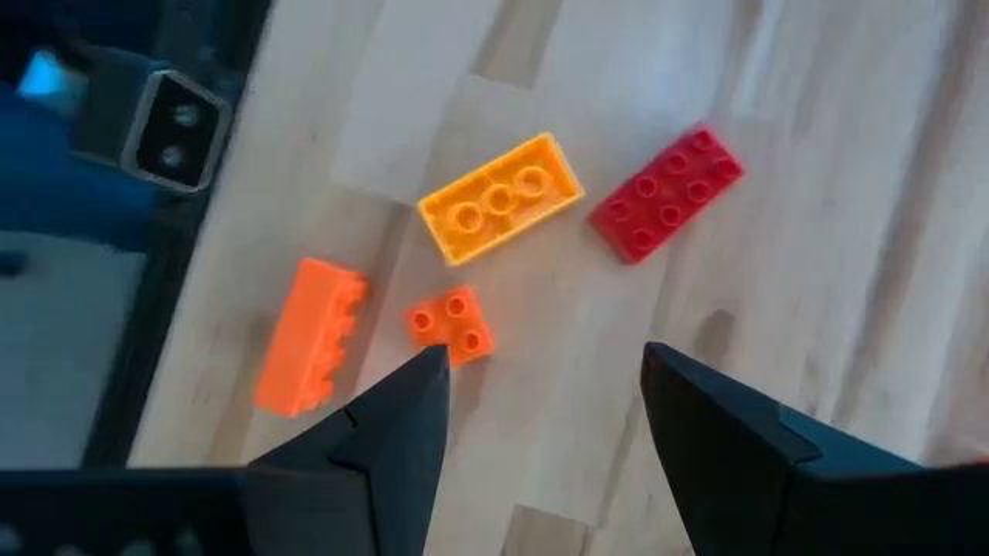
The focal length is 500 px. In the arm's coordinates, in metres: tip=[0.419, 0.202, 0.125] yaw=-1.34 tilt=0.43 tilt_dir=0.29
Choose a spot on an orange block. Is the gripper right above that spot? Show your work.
Orange block: pixel (303, 357)
Where the gripper would land: (534, 338)
Gap right in the picture ≈ -0.095 m
Gap up in the picture ≈ -0.006 m
Picture right, in the arm's axes = (cos(yaw), sin(yaw)) = (cos(-1.34), sin(-1.34)) = (0.229, -0.973)
Picture up, in the arm's axes = (-sin(yaw), cos(yaw)) = (0.973, 0.229)
Move = gap right × picture right + gap up × picture up = -0.095 × (0.229, -0.973) + (-0.006) × (0.973, 0.229) = (-0.028, 0.091) m
New position = tip + move = (0.419, 0.202) + (-0.028, 0.091) = (0.391, 0.293) m
Length of the move = √((-0.028)² + 0.091²) = 0.095 m
Lined up (within 0.02 m)? 0.095 ≥ 0.02, so no
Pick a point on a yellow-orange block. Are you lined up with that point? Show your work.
Yellow-orange block: pixel (523, 186)
Where the gripper would land: (534, 338)
Gap right in the picture ≈ -0.006 m
Gap up in the picture ≈ 0.067 m
Picture right, in the arm's axes = (cos(yaw), sin(yaw)) = (cos(-1.34), sin(-1.34)) = (0.229, -0.973)
Picture up, in the arm's axes = (-sin(yaw), cos(yaw)) = (0.973, 0.229)
Move = gap right × picture right + gap up × picture up = -0.006 × (0.229, -0.973) + 0.067 × (0.973, 0.229) = (0.064, 0.021) m
New position = tip + move = (0.419, 0.202) + (0.064, 0.021) = (0.483, 0.223) m
Length of the move = √(0.064² + 0.021²) = 0.067 m
Lined up (within 0.02 m)? 0.067 ≥ 0.02, so no
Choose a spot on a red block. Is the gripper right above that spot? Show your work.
Red block: pixel (696, 169)
Where the gripper would land: (534, 338)
Gap right in the picture ≈ 0.069 m
Gap up in the picture ≈ 0.075 m
Picture right, in the arm's axes = (cos(yaw), sin(yaw)) = (cos(-1.34), sin(-1.34)) = (0.229, -0.973)
Picture up, in the arm's axes = (-sin(yaw), cos(yaw)) = (0.973, 0.229)
Move = gap right × picture right + gap up × picture up = 0.069 × (0.229, -0.973) + 0.075 × (0.973, 0.229) = (0.089, -0.050) m
New position = tip + move = (0.419, 0.202) + (0.089, -0.050) = (0.508, 0.152) m
Length of the move = √(0.089² + (-0.050)²) = 0.102 m
Lined up (within 0.02 m)? 0.102 ≥ 0.02, so no
